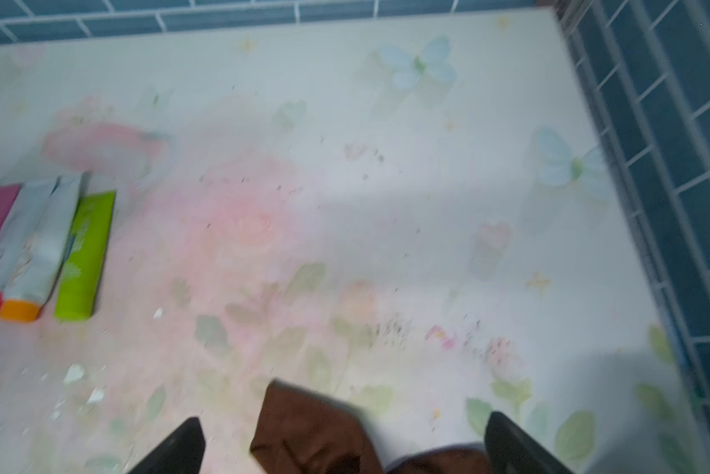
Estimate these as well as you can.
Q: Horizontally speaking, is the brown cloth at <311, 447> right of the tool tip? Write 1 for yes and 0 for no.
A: 0
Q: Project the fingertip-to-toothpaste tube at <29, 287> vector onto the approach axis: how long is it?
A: 209 millimeters
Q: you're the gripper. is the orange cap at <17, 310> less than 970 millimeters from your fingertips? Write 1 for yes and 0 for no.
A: 1
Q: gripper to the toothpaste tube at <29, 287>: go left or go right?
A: left
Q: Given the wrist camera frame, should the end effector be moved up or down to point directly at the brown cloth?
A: down
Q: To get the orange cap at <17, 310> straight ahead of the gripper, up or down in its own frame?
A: down
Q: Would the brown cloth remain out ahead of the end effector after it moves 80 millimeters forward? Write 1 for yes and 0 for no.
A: 1
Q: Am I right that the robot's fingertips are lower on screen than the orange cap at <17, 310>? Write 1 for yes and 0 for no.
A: 1
